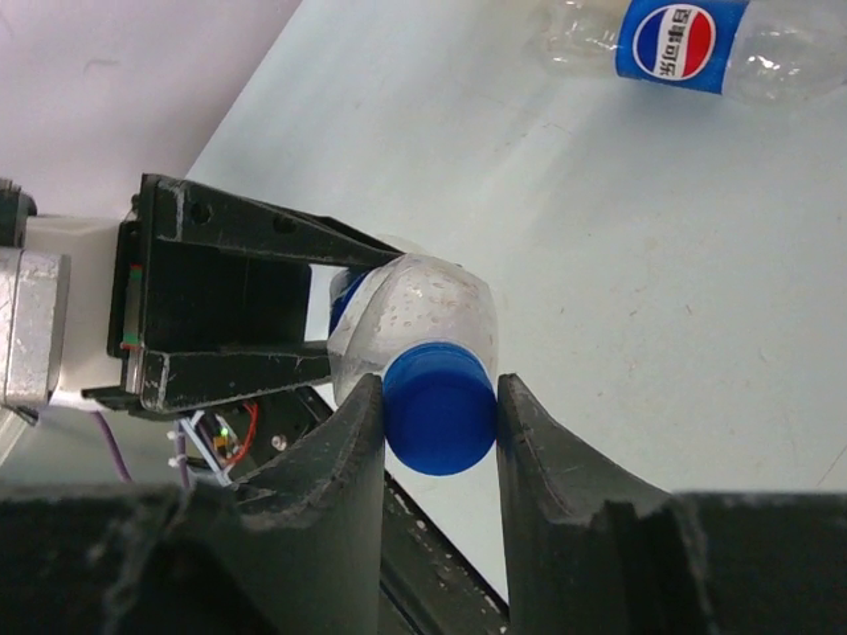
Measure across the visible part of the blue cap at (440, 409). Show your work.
True span ≈ 3.1 cm
Endpoints: (438, 343), (442, 475)
Span in the image = sqrt((442 - 438)^2 + (475 - 343)^2) = 132 px
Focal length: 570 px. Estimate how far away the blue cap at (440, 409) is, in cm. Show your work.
Distance = focal length * true span / span in the image = 570 * 3.1 / 132 = 13.4 cm
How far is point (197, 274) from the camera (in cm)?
21.4
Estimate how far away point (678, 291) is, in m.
0.396
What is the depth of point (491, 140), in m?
0.492
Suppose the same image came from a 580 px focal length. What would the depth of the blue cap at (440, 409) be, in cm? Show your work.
Distance = focal length * true span / span in the image = 580 * 3.1 / 132 = 13.6 cm
